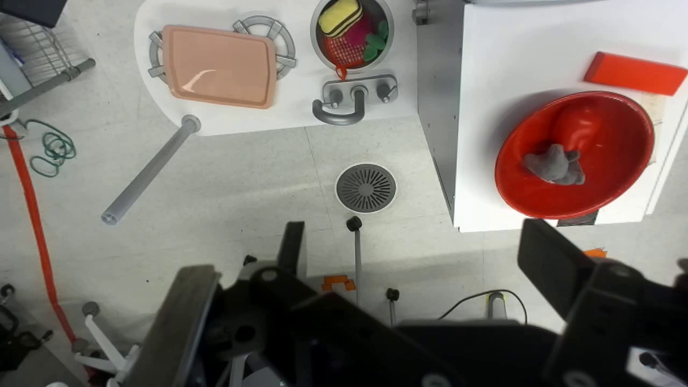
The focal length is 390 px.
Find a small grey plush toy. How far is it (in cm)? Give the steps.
Location: (556, 165)
Opposite edges: (553, 144), (553, 183)
Size in the image = 183 - 144 = 39 px
Real size ≈ 4.8 cm
Depth = focal length · real size / size in the image = 390 · 4.8 / 39 = 48.0 cm
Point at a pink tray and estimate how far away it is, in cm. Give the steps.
Location: (220, 64)
Opposite edges: (163, 60), (275, 73)
Size in the image = √((275 - 163)² + (73 - 60)²) = 113 px
Real size ≈ 22.6 cm
Depth = focal length · real size / size in the image = 390 · 22.6 / 113 = 78.0 cm
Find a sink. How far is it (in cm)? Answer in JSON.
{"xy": [393, 49], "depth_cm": 80.1}
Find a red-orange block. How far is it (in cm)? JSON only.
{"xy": [637, 74], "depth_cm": 41.9}
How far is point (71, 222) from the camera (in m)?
1.736
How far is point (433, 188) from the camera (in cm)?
154.8
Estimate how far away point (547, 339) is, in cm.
8.9
